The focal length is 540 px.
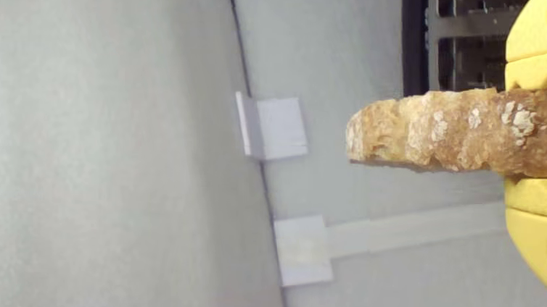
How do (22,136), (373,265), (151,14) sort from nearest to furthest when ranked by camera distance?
(22,136)
(151,14)
(373,265)

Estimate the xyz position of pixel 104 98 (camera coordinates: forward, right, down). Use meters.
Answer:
(0.444, -0.143, -0.047)

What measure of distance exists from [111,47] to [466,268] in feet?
1.670

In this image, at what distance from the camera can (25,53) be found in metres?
0.403

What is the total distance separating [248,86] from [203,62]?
10.5 cm

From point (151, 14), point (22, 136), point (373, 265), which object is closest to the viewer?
point (22, 136)

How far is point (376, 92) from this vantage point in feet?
2.371

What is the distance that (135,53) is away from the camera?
19.29 inches

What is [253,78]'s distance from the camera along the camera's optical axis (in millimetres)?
683

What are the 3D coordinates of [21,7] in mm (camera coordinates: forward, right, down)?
(413, -202, -118)

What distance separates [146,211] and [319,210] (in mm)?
275

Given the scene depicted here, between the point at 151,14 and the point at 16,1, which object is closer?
the point at 16,1

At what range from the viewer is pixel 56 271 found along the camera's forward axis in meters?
0.377

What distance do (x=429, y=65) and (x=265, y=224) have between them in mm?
256

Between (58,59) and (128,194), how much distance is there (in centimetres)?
12.5

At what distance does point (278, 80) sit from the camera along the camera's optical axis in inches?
27.19

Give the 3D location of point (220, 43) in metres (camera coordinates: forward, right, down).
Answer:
(0.632, -0.062, -0.131)

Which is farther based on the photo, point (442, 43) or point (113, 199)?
point (442, 43)

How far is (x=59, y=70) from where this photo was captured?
1.380 ft

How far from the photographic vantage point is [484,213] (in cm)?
72.6

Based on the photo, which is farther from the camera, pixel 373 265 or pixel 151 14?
pixel 373 265

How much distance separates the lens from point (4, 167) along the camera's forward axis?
0.371 metres

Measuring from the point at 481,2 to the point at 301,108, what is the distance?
0.751ft
